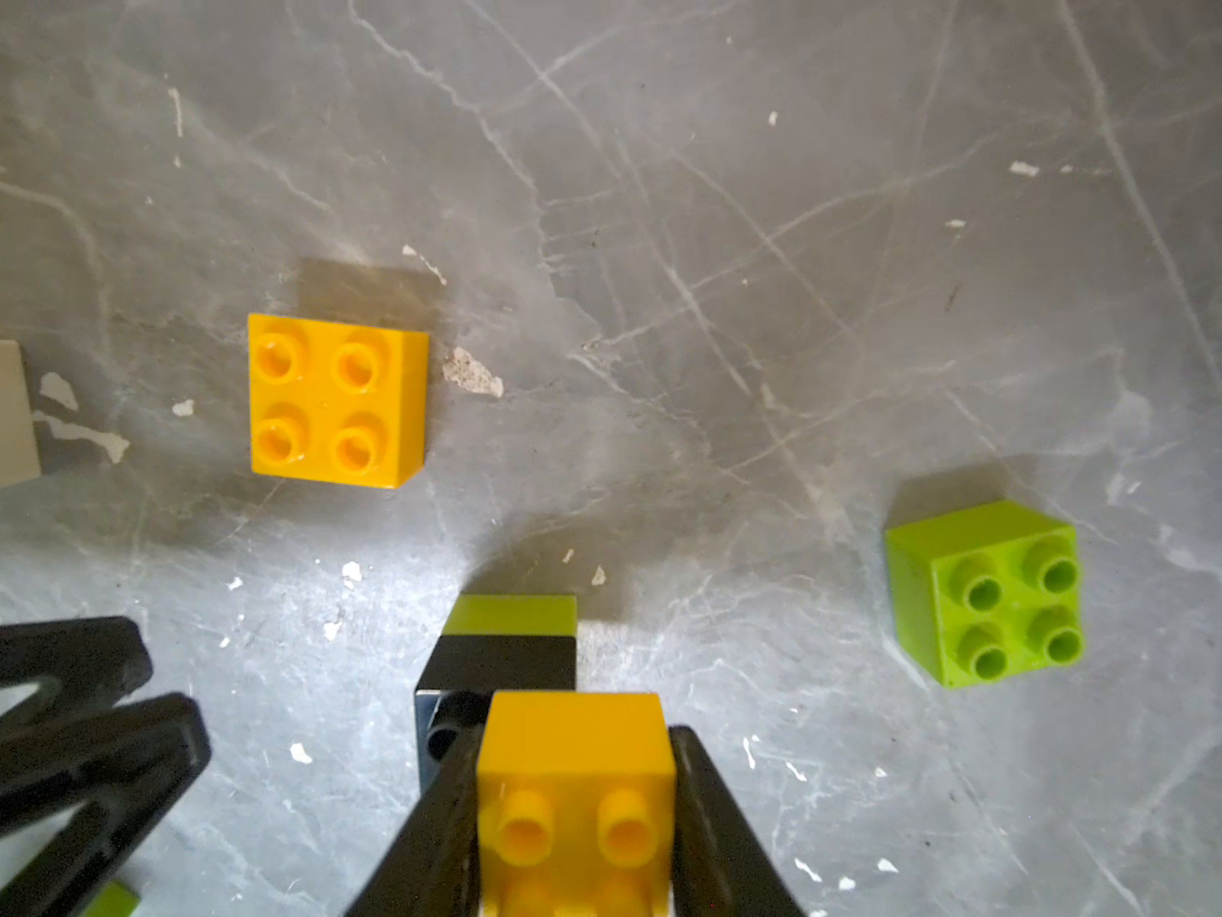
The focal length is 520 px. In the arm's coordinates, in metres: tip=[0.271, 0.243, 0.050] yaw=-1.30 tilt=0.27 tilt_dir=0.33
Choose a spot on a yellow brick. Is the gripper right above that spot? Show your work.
Yellow brick: pixel (339, 380)
Spot straight below the gripper: (571, 755)
Gap right in the picture ≈ -0.047 m
Gap up in the picture ≈ 0.063 m
Picture right, in the arm's axes = (cos(yaw), sin(yaw)) = (cos(-1.30), sin(-1.30)) = (0.267, -0.964)
Picture up, in the arm's axes = (-sin(yaw), cos(yaw)) = (0.964, 0.267)
Move = gap right * picture right + gap up * picture up = -0.047 * (0.267, -0.964) + 0.063 * (0.964, 0.267) = (0.048, 0.062) m
Goal = tip + move = (0.271, 0.243) + (0.048, 0.062) = (0.319, 0.305) m
Distance to move = sqrt(0.048^2 + 0.062^2) = 0.078 m
Lined up (within 0.02 m)? 0.078 >= 0.02, so no
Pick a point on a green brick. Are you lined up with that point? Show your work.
Green brick: pixel (986, 565)
Spot straight below the gripper: (571, 755)
Gap right in the picture ≈ 0.091 m
Gap up in the picture ≈ 0.026 m
Picture right, in the arm's axes = (cos(yaw), sin(yaw)) = (cos(-1.30), sin(-1.30)) = (0.267, -0.964)
Picture up, in the arm's axes = (-sin(yaw), cos(yaw)) = (0.964, 0.267)
Move = gap right * picture right + gap up * picture up = 0.091 * (0.267, -0.964) + 0.026 * (0.964, 0.267) = (0.049, -0.081) m
Goal = tip + move = (0.271, 0.243) + (0.049, -0.081) = (0.320, 0.162) m
Distance to move = sqrt(0.049^2 + (-0.081)^2) = 0.095 m
Lined up (within 0.02 m)? 0.095 >= 0.02, so no
